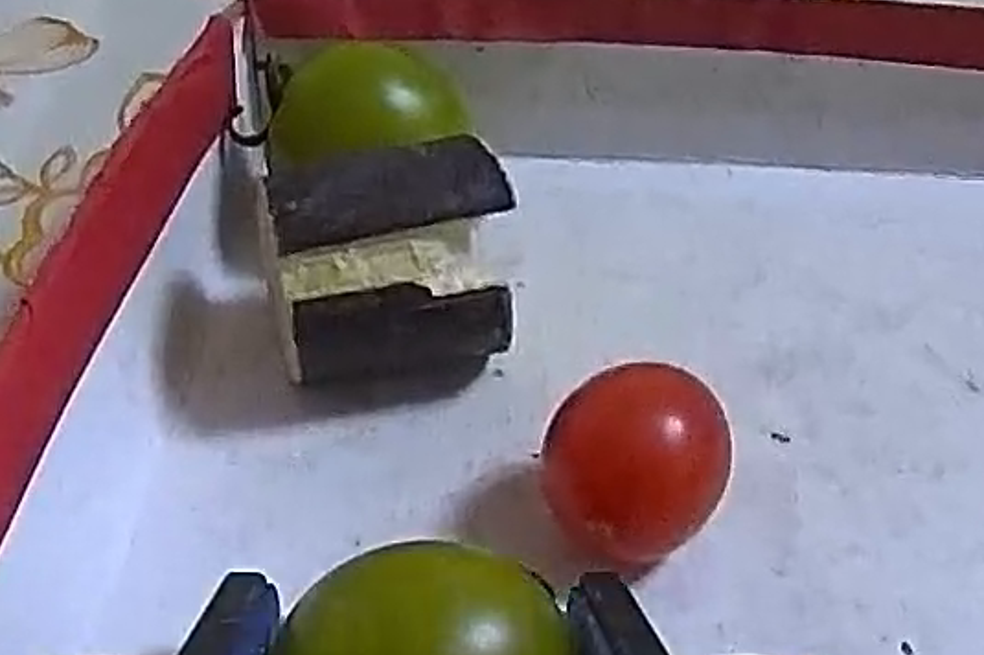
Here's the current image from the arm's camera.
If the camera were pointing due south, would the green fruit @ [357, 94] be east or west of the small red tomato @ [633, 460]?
east

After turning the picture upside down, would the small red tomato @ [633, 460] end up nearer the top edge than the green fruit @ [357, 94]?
yes

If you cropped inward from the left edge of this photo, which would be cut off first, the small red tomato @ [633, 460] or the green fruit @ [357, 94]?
the green fruit

